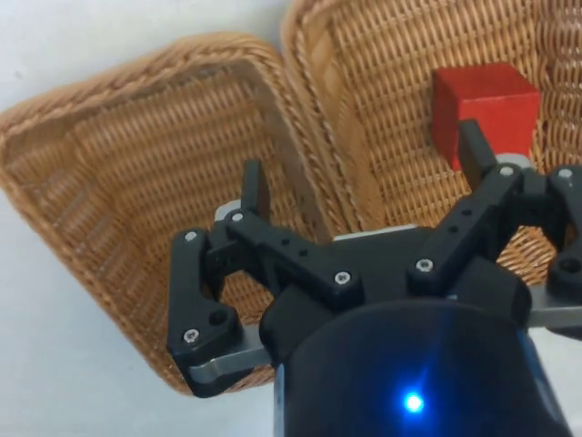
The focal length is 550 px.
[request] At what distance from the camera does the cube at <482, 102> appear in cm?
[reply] 34.0
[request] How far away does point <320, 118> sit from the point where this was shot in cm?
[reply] 33.9
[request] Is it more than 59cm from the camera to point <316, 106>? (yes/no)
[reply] No
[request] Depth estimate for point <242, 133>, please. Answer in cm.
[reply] 40.1
